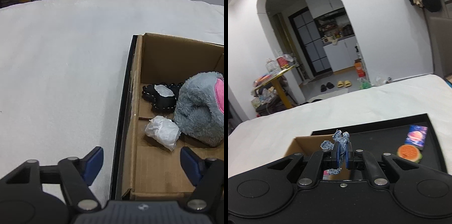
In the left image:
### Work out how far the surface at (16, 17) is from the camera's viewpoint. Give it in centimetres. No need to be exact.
49

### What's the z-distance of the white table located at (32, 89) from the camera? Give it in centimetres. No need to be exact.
30

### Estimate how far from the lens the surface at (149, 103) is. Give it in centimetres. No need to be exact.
25

